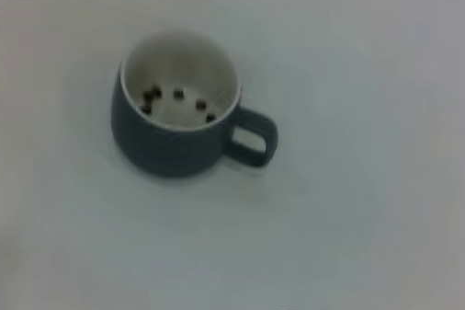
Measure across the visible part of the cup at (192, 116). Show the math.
Real size: about 10.4 cm
Endpoints: (181, 35), (200, 172)
Apparent size = sqrt((200 - 181)^2 + (172 - 35)^2) = 138 px
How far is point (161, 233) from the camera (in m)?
0.430
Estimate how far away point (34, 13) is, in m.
0.481
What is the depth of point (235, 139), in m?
0.467
